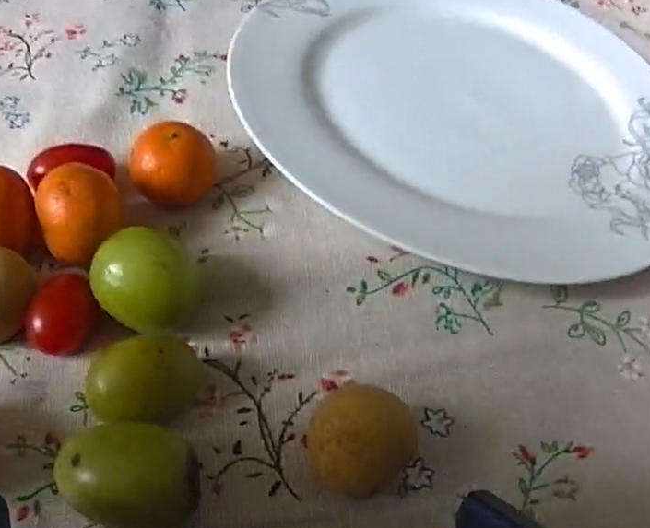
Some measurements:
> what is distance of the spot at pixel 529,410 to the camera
Around 0.196 m.
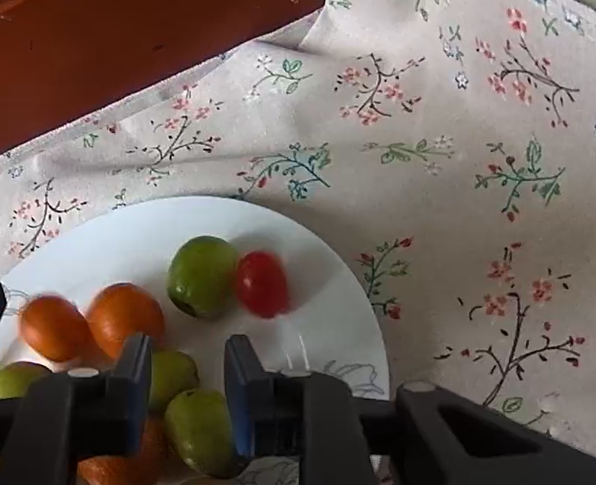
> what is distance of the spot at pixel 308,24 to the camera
Around 0.330 m.
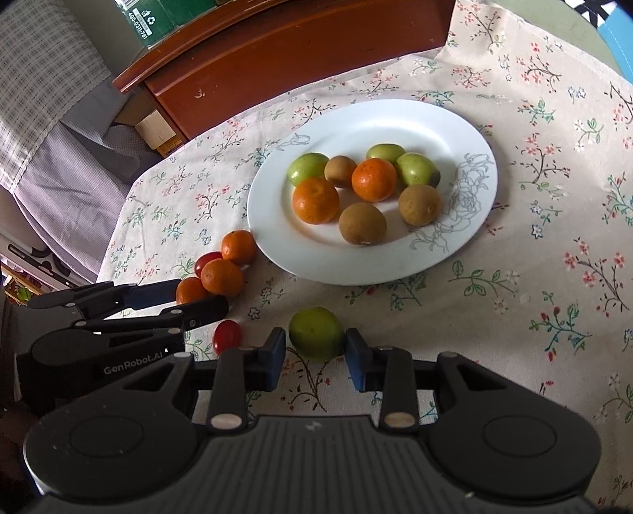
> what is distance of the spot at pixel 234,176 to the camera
Around 0.305 m.
